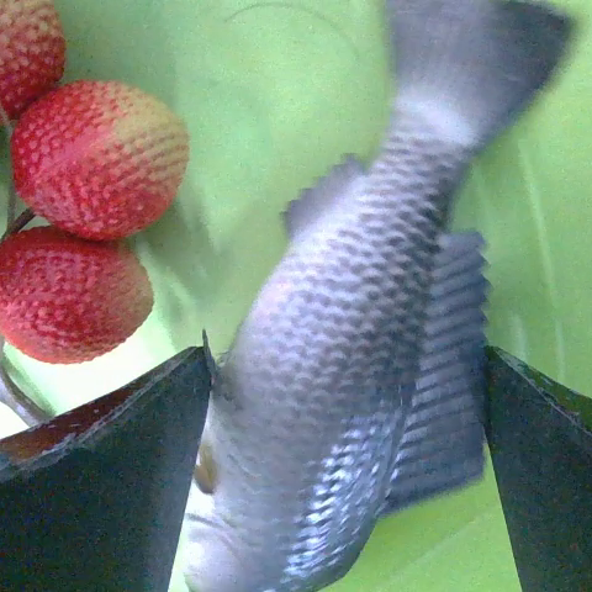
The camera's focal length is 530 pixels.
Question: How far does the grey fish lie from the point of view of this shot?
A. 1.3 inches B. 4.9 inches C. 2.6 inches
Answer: B. 4.9 inches

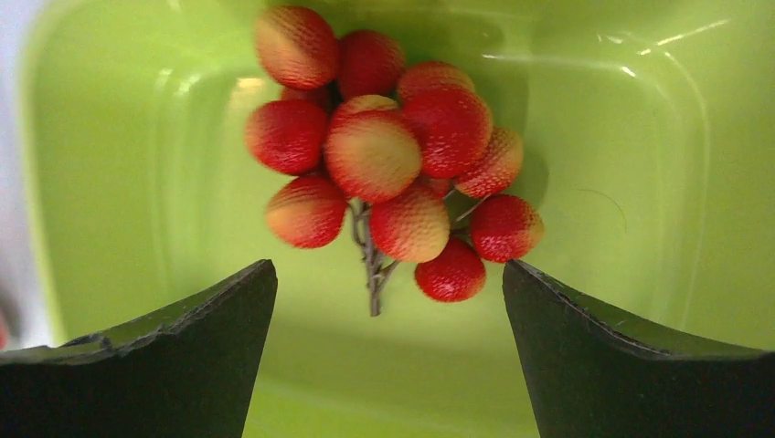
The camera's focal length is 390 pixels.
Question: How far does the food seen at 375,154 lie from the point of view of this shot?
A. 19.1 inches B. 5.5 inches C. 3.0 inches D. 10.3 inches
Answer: B. 5.5 inches

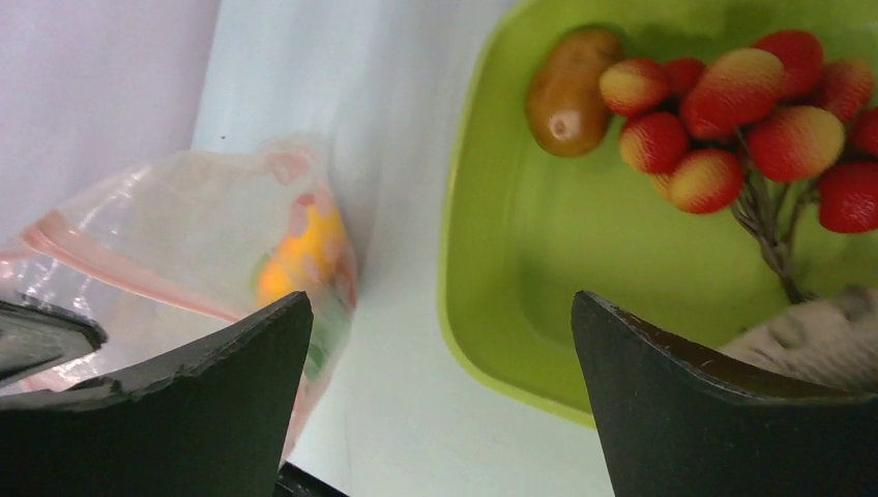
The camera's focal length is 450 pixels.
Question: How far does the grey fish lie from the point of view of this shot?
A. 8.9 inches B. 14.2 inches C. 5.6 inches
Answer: A. 8.9 inches

